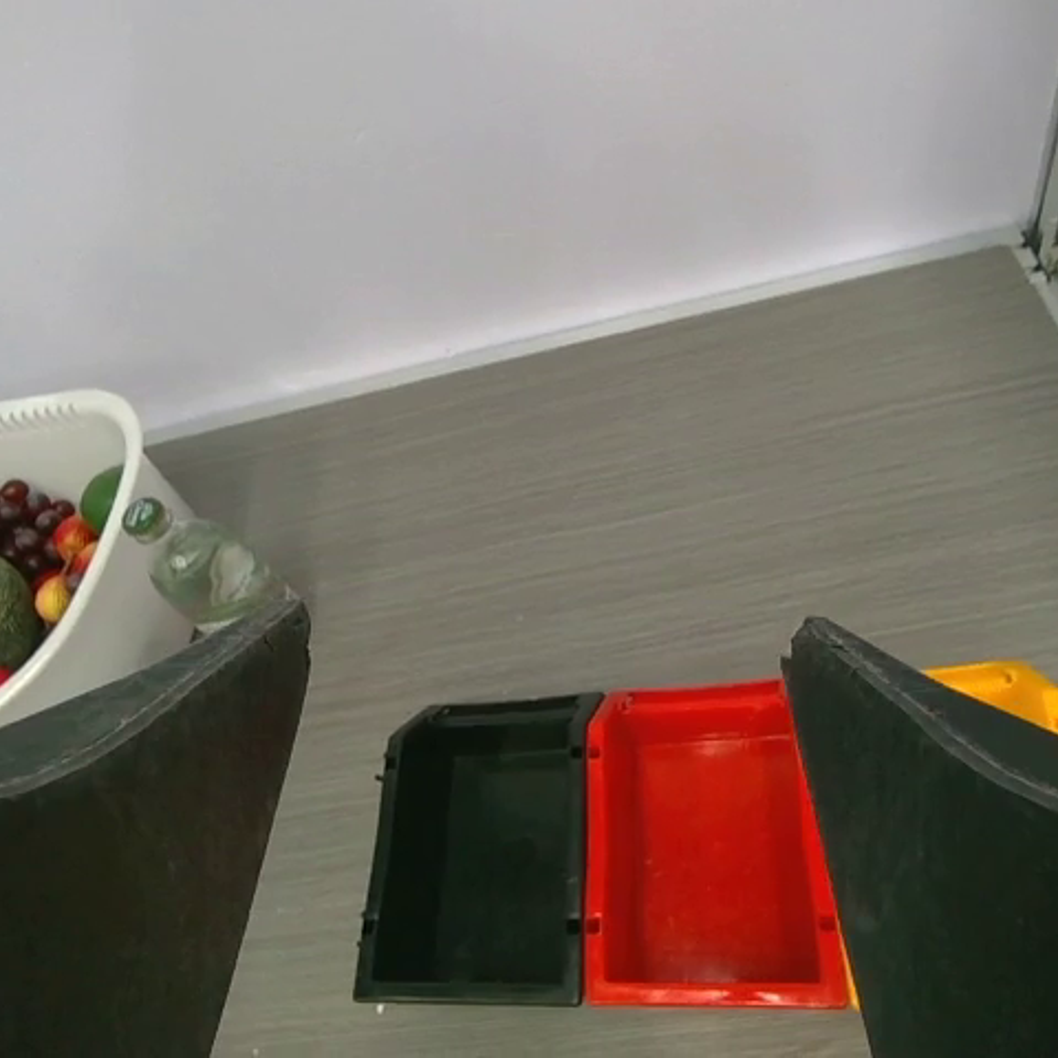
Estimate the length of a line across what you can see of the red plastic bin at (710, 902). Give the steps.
Physical size: about 17.0 cm
Edge pixels: (716, 688), (716, 1003)
Apparent size = 1003 - 688 = 315 px
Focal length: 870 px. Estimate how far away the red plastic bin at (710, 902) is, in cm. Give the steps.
Distance from the camera = focal length * physical size / apparent size = 870 * 17.0 / 315 = 47.0 cm
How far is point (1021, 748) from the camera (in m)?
0.089
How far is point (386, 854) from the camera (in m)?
0.470
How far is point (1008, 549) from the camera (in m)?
0.555
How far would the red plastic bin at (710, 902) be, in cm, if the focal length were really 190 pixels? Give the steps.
Distance from the camera = focal length * physical size / apparent size = 190 * 17.0 / 315 = 10.3 cm
